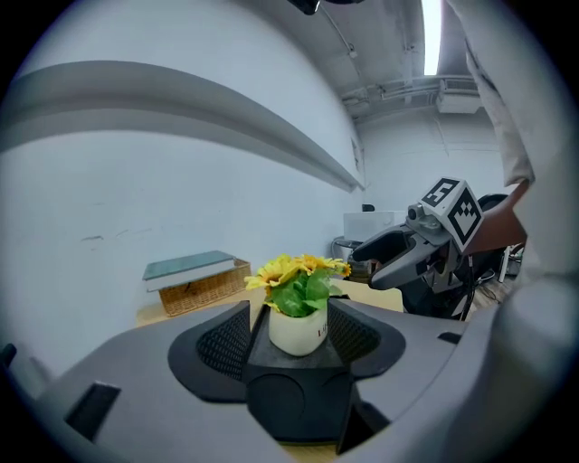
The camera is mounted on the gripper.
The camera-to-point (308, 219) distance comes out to 101.1 cm.
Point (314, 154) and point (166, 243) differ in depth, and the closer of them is point (166, 243).
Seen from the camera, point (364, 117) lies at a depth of 213.1 cm.
